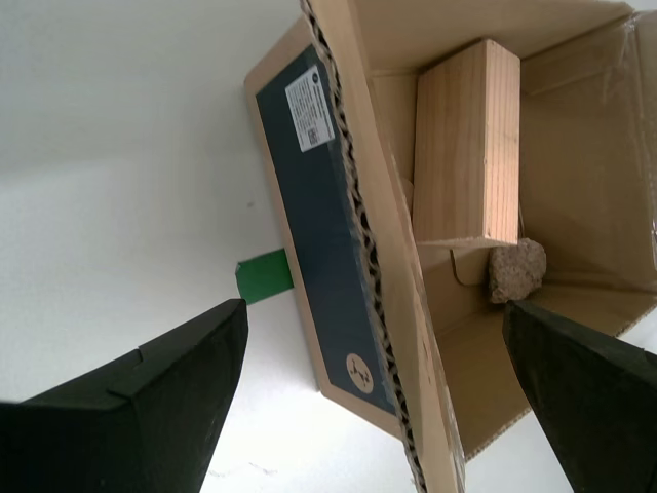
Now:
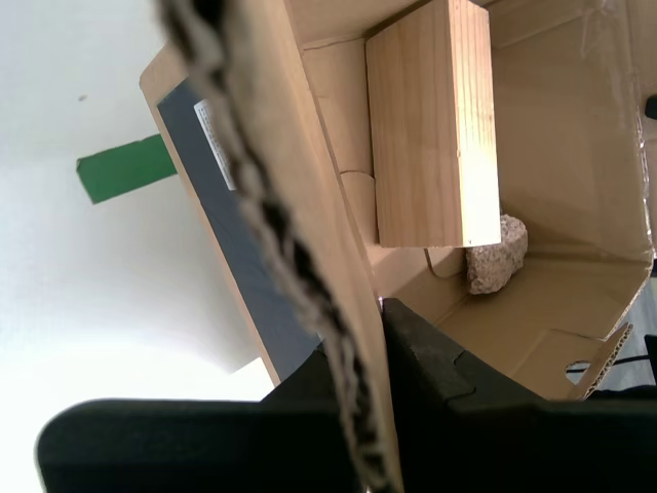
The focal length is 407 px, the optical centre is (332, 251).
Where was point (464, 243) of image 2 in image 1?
[484, 235]
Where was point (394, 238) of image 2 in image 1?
[425, 233]
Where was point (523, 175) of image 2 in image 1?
[546, 205]
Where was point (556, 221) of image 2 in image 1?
[575, 249]
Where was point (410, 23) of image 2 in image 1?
[455, 62]
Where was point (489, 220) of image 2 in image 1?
[506, 220]
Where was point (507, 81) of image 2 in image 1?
[537, 123]
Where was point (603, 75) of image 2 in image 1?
[618, 120]
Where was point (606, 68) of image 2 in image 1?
[621, 115]
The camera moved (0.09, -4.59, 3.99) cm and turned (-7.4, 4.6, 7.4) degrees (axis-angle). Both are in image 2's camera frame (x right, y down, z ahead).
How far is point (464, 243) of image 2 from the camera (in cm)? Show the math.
In image 1: (484, 235)
Lens distortion: small
With the camera's turn undone = (484, 235) rotated by (7.4, -4.6, -7.4) degrees = (443, 166)
Disparity in y = 166 - 243 = -77 px
Pixels from centre = 166 - 251 = -85 px
Depth = (focal length * move down - pixels from centre * move ahead) / disparity = (407 * (-4.59) - (-85) * 3.99) / (-77) = (-1868.13 - (-339.15)) / (-77) = -1528.98 / (-77) = 19.9 cm
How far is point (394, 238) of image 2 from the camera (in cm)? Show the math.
In image 1: (425, 233)
Lens distortion: small
With the camera's turn undone = (425, 233) rotated by (7.4, -4.6, -7.4) degrees = (386, 171)
Disparity in y = 171 - 238 = -67 px
Pixels from centre = 171 - 251 = -80 px
Depth = (focal length * move down - pixels from centre * move ahead) / disparity = (407 * (-4.59) - (-80) * 3.99) / (-67) = (-1868.13 - (-319.2)) / (-67) = -1548.93 / (-67) = 23.1 cm
